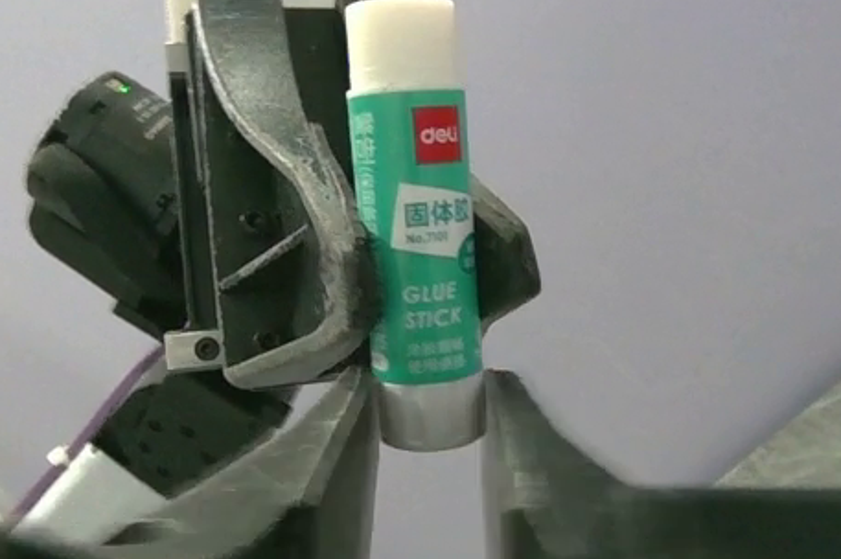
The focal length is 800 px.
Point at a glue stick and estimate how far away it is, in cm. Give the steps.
Location: (402, 30)
Opposite edges: (365, 227), (471, 219)
Size in the image = √((471 − 365)² + (227 − 219)²) = 106 px
True size ≈ 1.8 cm
Depth = focal length × true size / size in the image = 800 × 1.8 / 106 = 13.6 cm
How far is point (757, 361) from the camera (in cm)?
77.9
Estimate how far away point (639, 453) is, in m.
0.78
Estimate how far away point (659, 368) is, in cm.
76.3
